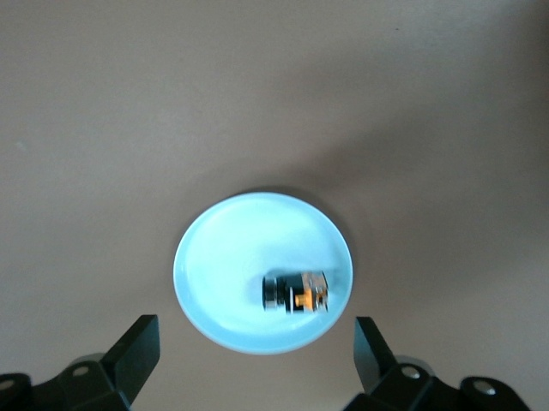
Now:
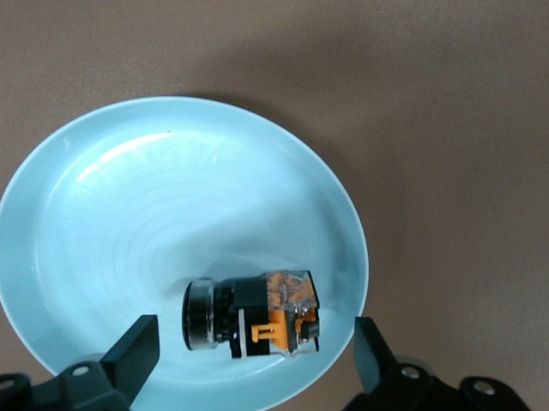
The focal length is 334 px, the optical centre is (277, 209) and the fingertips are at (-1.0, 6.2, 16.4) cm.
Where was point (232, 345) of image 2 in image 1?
[286, 305]
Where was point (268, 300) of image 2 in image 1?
[303, 285]
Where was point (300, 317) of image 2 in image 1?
[319, 294]
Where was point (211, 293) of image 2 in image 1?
[275, 281]
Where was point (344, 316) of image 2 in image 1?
[340, 295]
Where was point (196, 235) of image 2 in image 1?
[266, 253]
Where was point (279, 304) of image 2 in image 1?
[308, 287]
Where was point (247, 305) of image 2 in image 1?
[293, 286]
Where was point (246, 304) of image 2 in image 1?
[293, 285]
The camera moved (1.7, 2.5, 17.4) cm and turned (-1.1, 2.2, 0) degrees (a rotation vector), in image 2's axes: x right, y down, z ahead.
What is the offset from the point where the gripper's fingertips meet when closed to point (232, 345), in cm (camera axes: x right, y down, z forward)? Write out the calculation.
Match in image 1: (286, 305)
Lens distortion: small
With the camera's turn undone = (286, 305) rotated by (1.1, -2.2, 0) degrees = (273, 298)
Shift in y = 298 − 345 = -47 px
Pixels from centre = 298 − 209 = 89 px
Depth = (focal length × move down − pixels from centre × move ahead) ÷ shift = (334 × 2.5 − 89 × 17.4) ÷ (-47) = (835 − 1548.6) ÷ (-47) = -713.6 ÷ (-47) = 15.2 cm
Right of the camera = (x − centre x) × depth ÷ focal length = (232 − 277) × 15.2 ÷ 334 = -2.0 cm
Down from the camera = (y − centre y) × depth ÷ focal length = (345 − 209) × 15.2 ÷ 334 = 6.2 cm
Offset = (right, down, depth) − fingertips = (-2.0, 6.2, 15.2) − (-1.0, 6.2, 16.4) = (-1.0, 0.0, -1.2) cm
Between the fingers? yes
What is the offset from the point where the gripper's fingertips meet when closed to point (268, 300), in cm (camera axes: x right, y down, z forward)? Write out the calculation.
Match in image 1: (303, 285)
Lens distortion: small
With the camera's turn undone = (303, 285) rotated by (1.1, -2.2, 0) degrees = (290, 278)
Shift in x = 290 − 268 = 22 px
Pixels from centre = 290 − 277 = 13 px
Depth = (focal length × move right − pixels from centre × move ahead) ÷ shift = (334 × 1.7 − 13 × 17.4) ÷ 22 = (567.8 − 226.2) ÷ 22 = 341.6 ÷ 22 = 15.5 cm
Right of the camera = (x − centre x) × depth ÷ focal length = (268 − 277) × 15.5 ÷ 334 = -0.4 cm
Down from the camera = (y − centre y) × depth ÷ focal length = (300 − 209) × 15.5 ÷ 334 = 4.2 cm
Offset = (right, down, depth) − fingertips = (-0.4, 4.2, 15.5) − (-1.0, 6.2, 16.4) = (0.6, -2.0, -0.9) cm
Between the fingers? no
